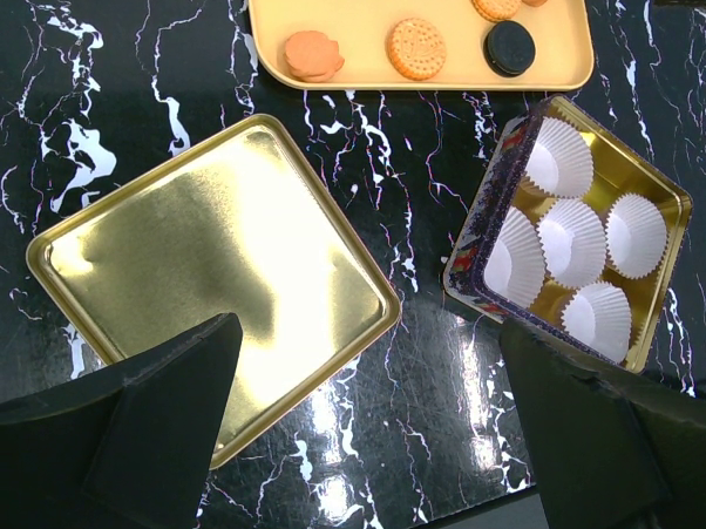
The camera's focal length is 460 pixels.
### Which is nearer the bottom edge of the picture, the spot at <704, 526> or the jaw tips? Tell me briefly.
The spot at <704, 526> is nearer the bottom of the picture than the jaw tips.

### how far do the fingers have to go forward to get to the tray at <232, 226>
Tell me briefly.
Still 14 centimetres.

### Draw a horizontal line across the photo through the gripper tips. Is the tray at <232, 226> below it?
No.

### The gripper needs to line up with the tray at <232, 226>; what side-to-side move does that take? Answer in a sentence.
It's 10 centimetres to the left.

